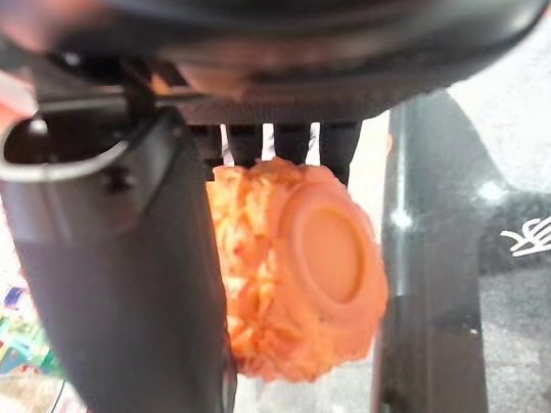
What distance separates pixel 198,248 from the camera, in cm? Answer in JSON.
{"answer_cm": 7.1}
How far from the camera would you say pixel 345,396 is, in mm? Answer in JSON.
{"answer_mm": 187}
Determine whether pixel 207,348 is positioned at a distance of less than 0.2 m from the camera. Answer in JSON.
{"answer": true}
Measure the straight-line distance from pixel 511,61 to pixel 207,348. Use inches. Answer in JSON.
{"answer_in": 10.0}
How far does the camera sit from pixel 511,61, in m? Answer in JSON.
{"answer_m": 0.209}
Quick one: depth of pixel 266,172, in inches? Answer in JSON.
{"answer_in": 4.1}
